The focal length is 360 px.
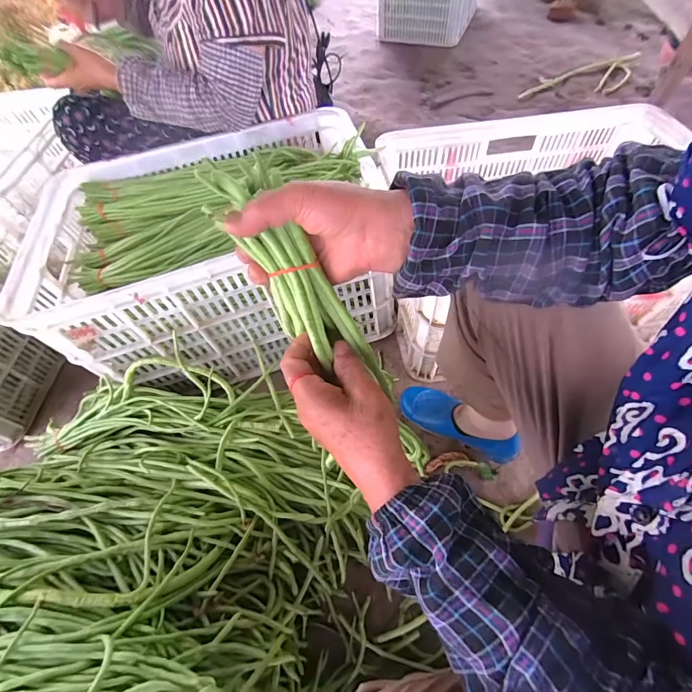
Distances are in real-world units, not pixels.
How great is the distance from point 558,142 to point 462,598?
905 millimetres

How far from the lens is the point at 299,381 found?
0.863 ft

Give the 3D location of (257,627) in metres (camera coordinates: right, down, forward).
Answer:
(-0.110, 0.353, 0.454)

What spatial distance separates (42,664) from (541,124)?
1123 millimetres

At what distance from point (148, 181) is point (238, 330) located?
372 millimetres

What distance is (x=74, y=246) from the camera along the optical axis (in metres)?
0.72

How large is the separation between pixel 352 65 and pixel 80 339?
1779mm

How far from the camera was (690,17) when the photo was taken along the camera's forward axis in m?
1.23

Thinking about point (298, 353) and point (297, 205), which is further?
point (298, 353)

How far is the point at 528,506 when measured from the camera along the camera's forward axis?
608 mm

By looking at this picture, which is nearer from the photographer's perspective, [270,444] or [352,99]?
[270,444]

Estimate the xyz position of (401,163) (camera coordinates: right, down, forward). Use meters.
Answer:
(0.123, -0.396, 0.764)

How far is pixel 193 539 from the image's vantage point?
20.03 inches

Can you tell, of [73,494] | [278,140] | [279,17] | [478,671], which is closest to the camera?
[478,671]

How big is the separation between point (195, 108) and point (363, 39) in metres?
1.72

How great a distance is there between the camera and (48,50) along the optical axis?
0.61 m

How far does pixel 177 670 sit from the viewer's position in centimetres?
37.1

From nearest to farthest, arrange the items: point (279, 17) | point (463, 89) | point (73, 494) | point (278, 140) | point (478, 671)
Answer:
point (478, 671) < point (73, 494) < point (279, 17) < point (278, 140) < point (463, 89)

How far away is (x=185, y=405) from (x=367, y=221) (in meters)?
0.55

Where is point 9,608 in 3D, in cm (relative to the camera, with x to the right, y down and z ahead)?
(-37.0, 29.0, 41.2)

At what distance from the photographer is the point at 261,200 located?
9.63 inches

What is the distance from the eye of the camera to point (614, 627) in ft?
0.68

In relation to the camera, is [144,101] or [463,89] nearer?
[144,101]
